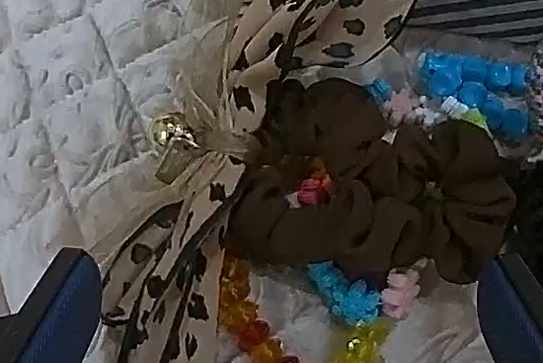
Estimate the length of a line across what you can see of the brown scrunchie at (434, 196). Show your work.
Actual size: about 6.8 cm
Edges: (261, 158), (504, 236)
Size in pixels = sqrt((504 - 261)^2 + (236 - 158)^2) = 255 px
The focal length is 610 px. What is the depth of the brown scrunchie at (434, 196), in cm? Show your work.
Depth = focal length * actual size / size in pixels = 610 * 6.8 / 255 = 16.3 cm
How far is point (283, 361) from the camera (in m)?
0.153
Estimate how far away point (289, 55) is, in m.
0.158
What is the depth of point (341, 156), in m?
0.156
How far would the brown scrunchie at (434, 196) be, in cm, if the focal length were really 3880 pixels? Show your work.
Depth = focal length * actual size / size in pixels = 3880 * 6.8 / 255 = 103.5 cm
